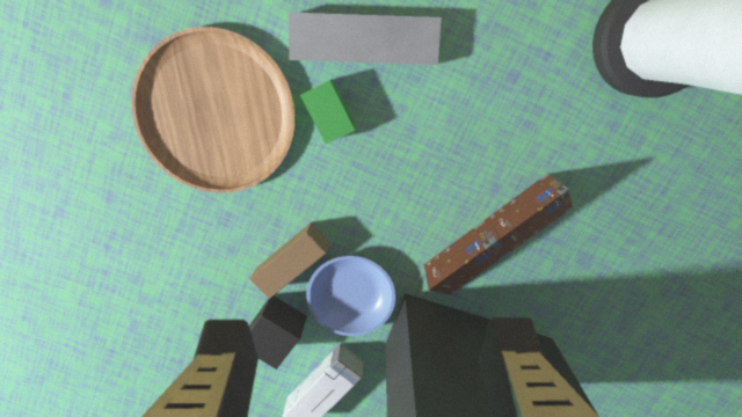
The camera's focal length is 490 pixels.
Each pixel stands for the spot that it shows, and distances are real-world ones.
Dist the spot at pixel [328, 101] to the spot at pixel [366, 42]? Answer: 0.054 metres
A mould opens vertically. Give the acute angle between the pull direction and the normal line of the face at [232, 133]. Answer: 0°
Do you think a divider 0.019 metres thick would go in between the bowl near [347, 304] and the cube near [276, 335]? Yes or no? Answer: no
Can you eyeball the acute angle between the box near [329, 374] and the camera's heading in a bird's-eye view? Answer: 36°
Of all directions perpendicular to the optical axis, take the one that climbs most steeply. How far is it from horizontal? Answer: 17°
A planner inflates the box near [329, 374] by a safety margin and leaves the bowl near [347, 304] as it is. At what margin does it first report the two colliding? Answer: 0.020 metres
